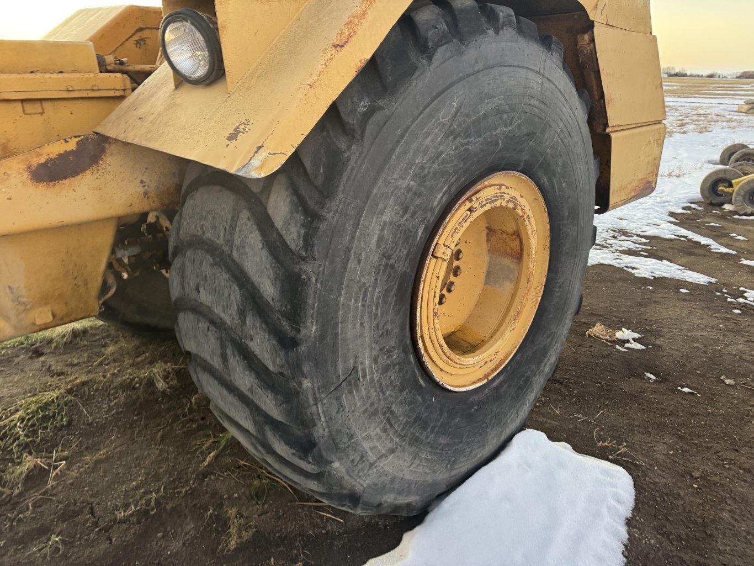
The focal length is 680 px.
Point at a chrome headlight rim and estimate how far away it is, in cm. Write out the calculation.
Location: (206, 35)
Opposite edges: (180, 9), (213, 82)
Apparent size = sqrt((213 - 180)^2 + (82 - 9)^2) = 80 px
True size ≈ 20.0 cm
Depth = focal length * true size / apparent size = 680 * 20.0 / 80 = 170.0 cm
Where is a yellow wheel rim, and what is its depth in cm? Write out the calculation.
Location: (481, 280)
Opposite edges: (446, 387), (516, 173)
Apparent size = sqrt((516 - 446)^2 + (387 - 173)^2) = 225 px
True size ≈ 82.7 cm
Depth = focal length * true size / apparent size = 680 * 82.7 / 225 = 249.9 cm
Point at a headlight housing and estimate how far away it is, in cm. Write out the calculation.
Location: (192, 46)
Opposite edges: (175, 11), (210, 82)
Apparent size = sqrt((210 - 175)^2 + (82 - 11)^2) = 79 px
True size ≈ 20.3 cm
Depth = focal length * true size / apparent size = 680 * 20.3 / 79 = 174.7 cm
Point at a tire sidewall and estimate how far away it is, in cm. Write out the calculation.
Location: (395, 234)
Opposite edges: (368, 498), (508, 38)
Apparent size = sqrt((508 - 368)^2 + (498 - 38)^2) = 481 px
True size ≈ 143.7 cm
Depth = focal length * true size / apparent size = 680 * 143.7 / 481 = 203.2 cm
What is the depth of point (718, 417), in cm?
308.1
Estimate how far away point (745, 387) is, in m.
3.339
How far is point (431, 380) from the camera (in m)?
2.168
